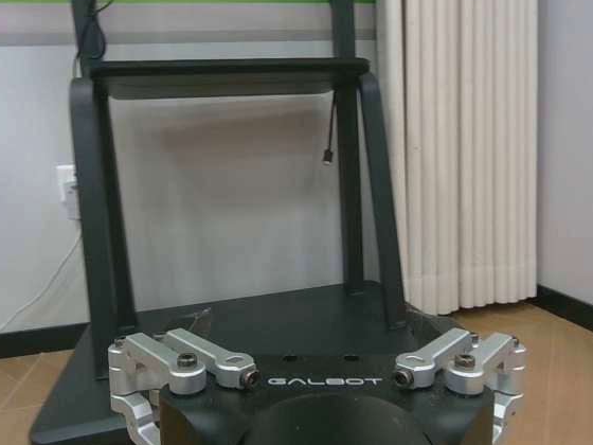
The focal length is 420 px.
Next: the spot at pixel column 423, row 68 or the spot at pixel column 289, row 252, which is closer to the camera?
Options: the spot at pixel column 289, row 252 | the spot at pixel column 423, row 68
the spot at pixel column 423, row 68
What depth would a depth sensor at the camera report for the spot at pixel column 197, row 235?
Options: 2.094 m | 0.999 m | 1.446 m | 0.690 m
0.999 m
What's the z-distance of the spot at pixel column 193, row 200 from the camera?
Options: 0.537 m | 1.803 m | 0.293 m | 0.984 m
0.984 m
